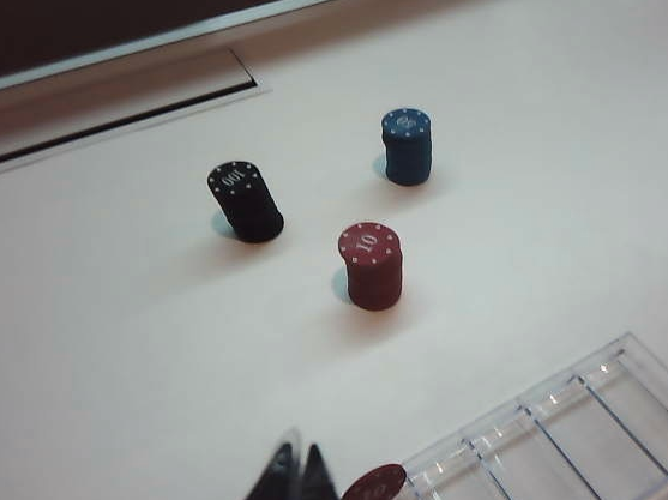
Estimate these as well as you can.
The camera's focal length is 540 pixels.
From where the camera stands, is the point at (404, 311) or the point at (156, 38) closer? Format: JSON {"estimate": "point at (404, 311)"}
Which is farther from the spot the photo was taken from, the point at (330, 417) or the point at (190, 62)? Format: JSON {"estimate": "point at (190, 62)"}
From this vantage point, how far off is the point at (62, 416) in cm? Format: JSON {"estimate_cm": 34.8}
